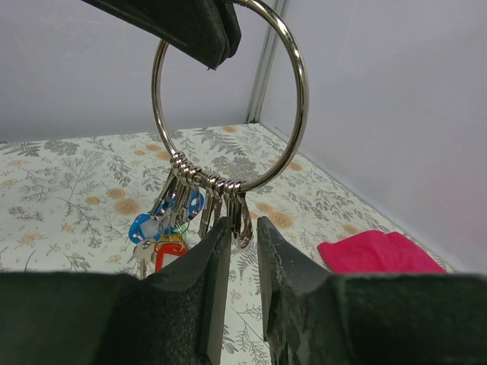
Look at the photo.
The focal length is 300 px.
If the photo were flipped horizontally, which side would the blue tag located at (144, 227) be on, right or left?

right

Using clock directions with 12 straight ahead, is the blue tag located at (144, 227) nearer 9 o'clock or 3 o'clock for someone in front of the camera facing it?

3 o'clock

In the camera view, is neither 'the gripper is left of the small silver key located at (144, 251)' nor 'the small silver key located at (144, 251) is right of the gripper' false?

no

